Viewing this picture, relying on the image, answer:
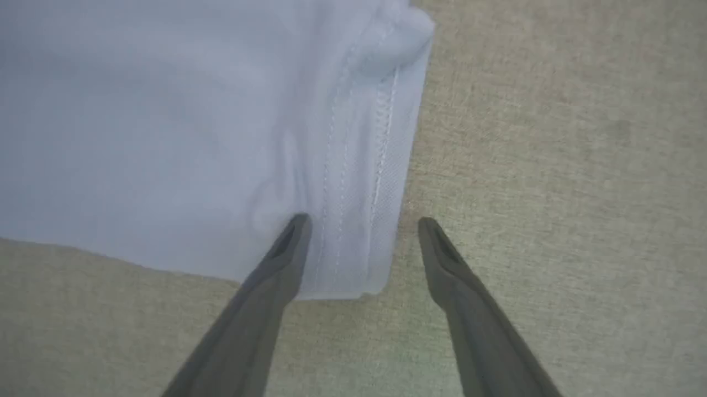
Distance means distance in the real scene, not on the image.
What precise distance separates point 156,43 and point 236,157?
0.169 feet

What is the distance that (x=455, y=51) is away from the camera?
4.02 inches

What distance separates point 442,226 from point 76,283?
161mm

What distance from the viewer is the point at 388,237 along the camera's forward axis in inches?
4.24

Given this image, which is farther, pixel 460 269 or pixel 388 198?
pixel 388 198

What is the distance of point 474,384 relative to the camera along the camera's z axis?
61 millimetres

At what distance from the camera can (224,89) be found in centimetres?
10.3

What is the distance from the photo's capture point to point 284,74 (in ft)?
0.337

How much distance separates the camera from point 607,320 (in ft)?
0.373

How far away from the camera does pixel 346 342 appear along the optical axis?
11.4 cm

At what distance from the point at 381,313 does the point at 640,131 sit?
5.14 inches

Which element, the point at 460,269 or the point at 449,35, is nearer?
the point at 460,269

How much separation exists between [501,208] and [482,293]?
4.7cm

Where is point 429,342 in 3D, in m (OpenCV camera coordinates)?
(0.032, 0.061, 0.114)

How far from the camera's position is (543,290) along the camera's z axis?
0.366ft

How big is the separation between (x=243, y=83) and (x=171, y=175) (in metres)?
0.047

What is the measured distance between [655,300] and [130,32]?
243 millimetres

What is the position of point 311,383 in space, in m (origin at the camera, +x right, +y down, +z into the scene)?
(-0.018, 0.081, 0.117)

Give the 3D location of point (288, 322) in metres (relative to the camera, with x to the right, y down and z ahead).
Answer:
(-0.027, 0.052, 0.113)

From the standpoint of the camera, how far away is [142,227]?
0.111 metres

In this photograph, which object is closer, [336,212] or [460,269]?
[460,269]
